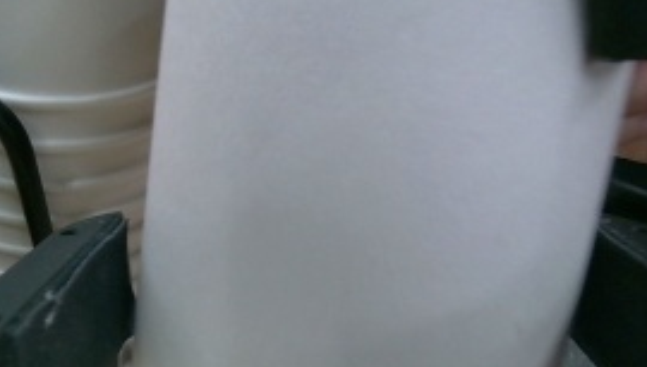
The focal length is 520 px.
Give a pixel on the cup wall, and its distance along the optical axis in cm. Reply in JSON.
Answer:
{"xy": [365, 214], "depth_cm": 6.1}

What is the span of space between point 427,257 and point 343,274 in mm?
12

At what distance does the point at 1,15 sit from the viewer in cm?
12.1

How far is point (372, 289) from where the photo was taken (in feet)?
0.222

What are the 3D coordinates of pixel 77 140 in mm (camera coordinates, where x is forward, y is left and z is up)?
(142, 69, 12)

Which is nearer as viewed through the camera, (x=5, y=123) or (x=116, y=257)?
(x=116, y=257)

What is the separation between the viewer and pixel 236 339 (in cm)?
6.9

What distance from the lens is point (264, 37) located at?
0.067m

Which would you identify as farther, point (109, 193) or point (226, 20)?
point (109, 193)

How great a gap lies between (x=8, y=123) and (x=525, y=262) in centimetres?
12.4

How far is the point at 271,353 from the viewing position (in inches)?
2.67

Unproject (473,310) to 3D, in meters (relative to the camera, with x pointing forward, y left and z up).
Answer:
(0.069, -0.020, -0.017)

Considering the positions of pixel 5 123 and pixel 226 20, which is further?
pixel 5 123

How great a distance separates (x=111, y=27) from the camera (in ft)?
0.439

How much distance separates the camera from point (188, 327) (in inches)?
2.88

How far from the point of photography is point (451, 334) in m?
0.069
